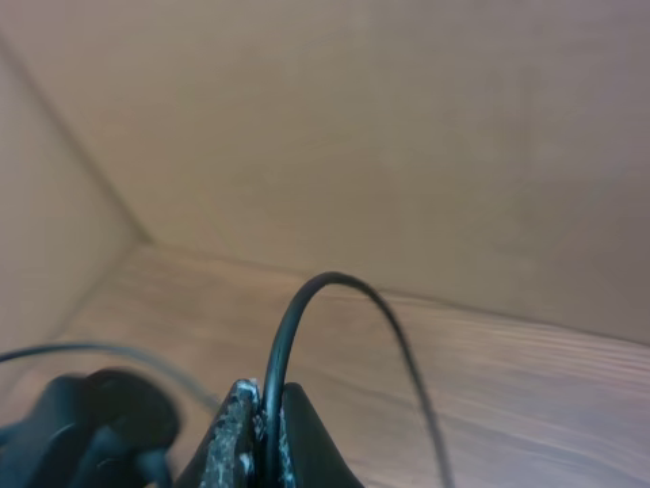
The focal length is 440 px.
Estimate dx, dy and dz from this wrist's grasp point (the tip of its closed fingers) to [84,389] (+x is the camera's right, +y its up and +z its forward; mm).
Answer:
(-110, -39, 115)

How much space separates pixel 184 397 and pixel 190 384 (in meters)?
0.024

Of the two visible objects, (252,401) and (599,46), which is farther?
(599,46)

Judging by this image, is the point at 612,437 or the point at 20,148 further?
the point at 20,148

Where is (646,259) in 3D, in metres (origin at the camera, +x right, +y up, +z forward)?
(0.322, -0.016, 0.477)

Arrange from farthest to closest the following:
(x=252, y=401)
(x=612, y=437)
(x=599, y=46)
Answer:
(x=612, y=437) > (x=599, y=46) > (x=252, y=401)

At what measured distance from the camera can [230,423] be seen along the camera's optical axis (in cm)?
7.1

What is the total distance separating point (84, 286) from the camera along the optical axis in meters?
0.976

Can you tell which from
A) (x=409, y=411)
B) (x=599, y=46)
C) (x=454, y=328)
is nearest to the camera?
(x=599, y=46)

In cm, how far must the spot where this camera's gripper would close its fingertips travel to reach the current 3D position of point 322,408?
56.3

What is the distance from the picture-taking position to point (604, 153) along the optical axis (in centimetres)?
41.5

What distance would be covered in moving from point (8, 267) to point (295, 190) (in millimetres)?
644

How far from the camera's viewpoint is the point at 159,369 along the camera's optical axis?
0.766 metres

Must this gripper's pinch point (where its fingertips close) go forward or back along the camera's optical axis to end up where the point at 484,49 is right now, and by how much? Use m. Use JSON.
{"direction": "forward", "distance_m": 0.298}

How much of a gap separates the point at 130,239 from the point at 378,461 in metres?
0.808

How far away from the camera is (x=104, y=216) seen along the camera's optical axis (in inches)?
39.26

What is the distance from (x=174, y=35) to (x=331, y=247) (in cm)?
37.8

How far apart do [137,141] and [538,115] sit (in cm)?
62.8

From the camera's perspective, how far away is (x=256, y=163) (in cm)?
64.3

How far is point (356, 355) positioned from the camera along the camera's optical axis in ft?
2.185

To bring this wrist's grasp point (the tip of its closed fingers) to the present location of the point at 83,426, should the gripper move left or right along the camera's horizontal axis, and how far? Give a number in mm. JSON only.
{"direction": "left", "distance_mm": 100}

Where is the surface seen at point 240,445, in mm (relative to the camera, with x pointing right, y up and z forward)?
(-13, -30, 65)

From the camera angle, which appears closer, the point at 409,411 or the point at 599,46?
the point at 599,46

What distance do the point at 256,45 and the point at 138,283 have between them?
669 mm

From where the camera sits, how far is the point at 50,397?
0.656ft

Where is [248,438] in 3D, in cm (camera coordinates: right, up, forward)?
(-1.2, -3.0, 6.8)

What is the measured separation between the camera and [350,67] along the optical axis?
1.505 feet
